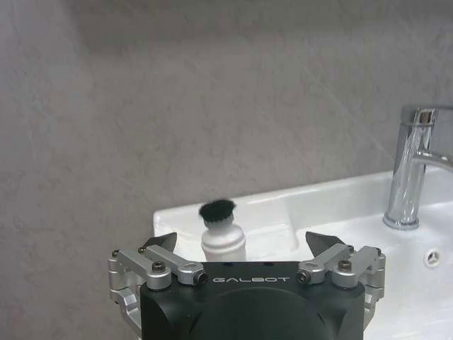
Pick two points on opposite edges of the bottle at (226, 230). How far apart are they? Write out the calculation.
Physical size ≈ 3.4 cm
Opposite edges: (204, 232), (242, 229)
Apparent size = √((242 - 204)² + (232 - 229)²) = 38 px
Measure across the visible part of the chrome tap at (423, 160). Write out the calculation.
Physical size ≈ 19.3 cm
Opposite edges: (412, 229), (433, 105)
Apparent size = √((433 - 412)² + (229 - 105)²) = 126 px
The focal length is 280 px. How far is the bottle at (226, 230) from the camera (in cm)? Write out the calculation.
Distance from the camera = focal length × physical size / apparent size = 280 × 3.4 / 38 = 25.1 cm
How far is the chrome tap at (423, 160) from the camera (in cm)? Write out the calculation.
Distance from the camera = focal length × physical size / apparent size = 280 × 19.3 / 126 = 42.9 cm
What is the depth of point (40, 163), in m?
0.410
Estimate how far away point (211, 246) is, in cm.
23.7
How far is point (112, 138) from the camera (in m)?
0.416
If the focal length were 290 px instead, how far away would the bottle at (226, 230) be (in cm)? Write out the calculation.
Distance from the camera = focal length × physical size / apparent size = 290 × 3.4 / 38 = 25.9 cm
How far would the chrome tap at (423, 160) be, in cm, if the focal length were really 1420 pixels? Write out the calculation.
Distance from the camera = focal length × physical size / apparent size = 1420 × 19.3 / 126 = 217.5 cm
